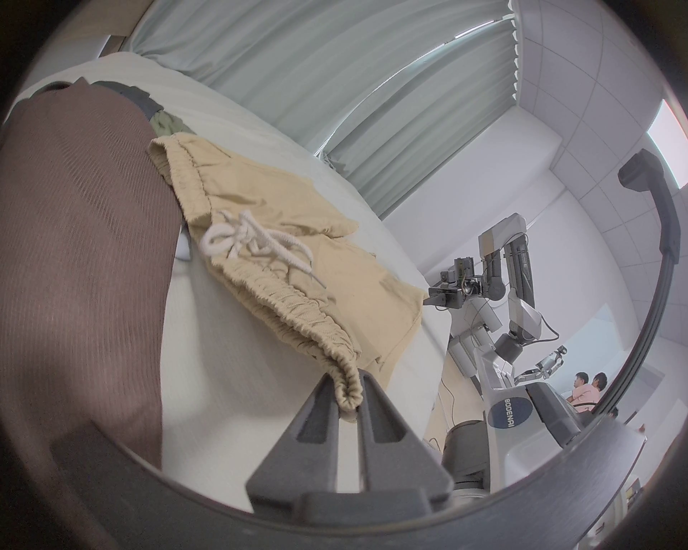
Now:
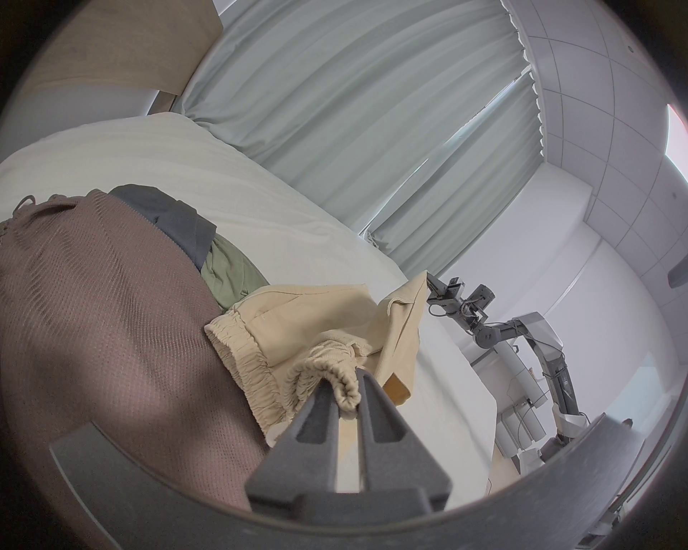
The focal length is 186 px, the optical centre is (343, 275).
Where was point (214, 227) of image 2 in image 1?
[162, 107]
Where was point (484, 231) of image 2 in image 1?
[447, 162]
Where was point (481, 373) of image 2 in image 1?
hidden
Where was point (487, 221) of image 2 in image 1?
[450, 152]
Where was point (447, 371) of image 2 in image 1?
[397, 268]
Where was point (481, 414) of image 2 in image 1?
[433, 313]
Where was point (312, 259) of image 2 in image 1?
[254, 149]
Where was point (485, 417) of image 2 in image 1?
[438, 318]
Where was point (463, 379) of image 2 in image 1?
[415, 282]
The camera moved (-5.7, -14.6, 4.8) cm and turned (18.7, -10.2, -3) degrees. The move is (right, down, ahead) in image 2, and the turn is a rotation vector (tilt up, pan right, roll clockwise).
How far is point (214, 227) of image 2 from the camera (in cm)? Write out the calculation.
Same point in image 1: (162, 107)
Lens distortion: too large to triangulate
Depth by eye ≈ 22.8 cm
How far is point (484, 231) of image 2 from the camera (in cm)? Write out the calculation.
Same point in image 1: (447, 162)
Lens distortion: too large to triangulate
Depth by eye ≈ 195.0 cm
